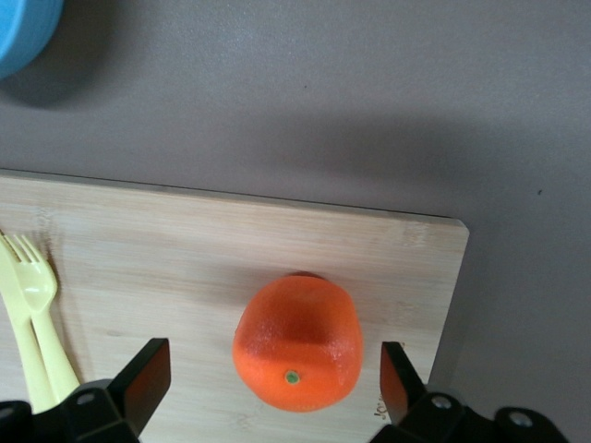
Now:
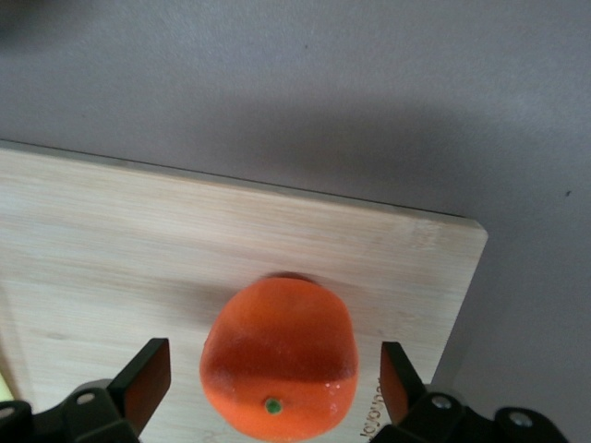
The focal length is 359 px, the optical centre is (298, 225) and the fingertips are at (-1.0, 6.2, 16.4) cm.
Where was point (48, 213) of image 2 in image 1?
[107, 232]
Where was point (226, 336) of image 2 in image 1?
[252, 324]
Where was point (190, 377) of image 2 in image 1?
[224, 366]
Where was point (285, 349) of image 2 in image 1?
[299, 332]
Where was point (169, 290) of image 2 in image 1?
[204, 291]
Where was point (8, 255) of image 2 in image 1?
[76, 267]
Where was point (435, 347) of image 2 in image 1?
[433, 331]
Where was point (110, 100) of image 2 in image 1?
[152, 139]
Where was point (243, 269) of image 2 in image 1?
[264, 271]
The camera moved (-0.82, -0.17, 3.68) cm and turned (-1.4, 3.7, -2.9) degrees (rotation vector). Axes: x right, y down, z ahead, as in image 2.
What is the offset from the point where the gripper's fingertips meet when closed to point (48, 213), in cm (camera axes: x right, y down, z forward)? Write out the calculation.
Match in image 1: (107, 232)
Lens distortion: small
Without the rotation = (107, 232) rotated by (1.4, -3.7, 2.9) degrees = (76, 213)
Shift in x = 76 − 48 = 28 px
Pixels from centre = 76 − 298 = -222 px
Depth = (focal length × move right − pixels from centre × move ahead) / shift = (359 × (-0.82) − (-222) × 3.68) / 28 = (-294.38 − (-816.96)) / 28 = 522.58 / 28 = 18.7 cm
Right of the camera ≈ -13.2 cm
Down from the camera ≈ -0.6 cm
Offset = (right, down, depth) − fingertips = (-13.2, -0.6, 18.7) − (-1.0, 6.2, 16.4) = (-12.2, -6.8, 2.3) cm
Would closing now pinch that exact spot? no
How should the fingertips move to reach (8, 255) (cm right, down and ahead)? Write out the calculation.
Match in image 1: (76, 267)
Lens distortion: small
Without the rotation = (76, 267) rotated by (1.4, -3.7, 2.9) degrees = (41, 247)
Shift in x = 41 − 8 = 33 px
Pixels from centre = 41 − 298 = -257 px
Depth = (focal length × move right − pixels from centre × move ahead) / shift = (359 × (-0.82) − (-257) × 3.68) / 33 = (-294.38 − (-945.76)) / 33 = 651.38 / 33 = 19.7 cm
Right of the camera ≈ -16.1 cm
Down from the camera ≈ 1.7 cm
Offset = (right, down, depth) − fingertips = (-16.1, 1.7, 19.7) − (-1.0, 6.2, 16.4) = (-15.1, -4.5, 3.3) cm
Would closing now pinch that exact spot? no
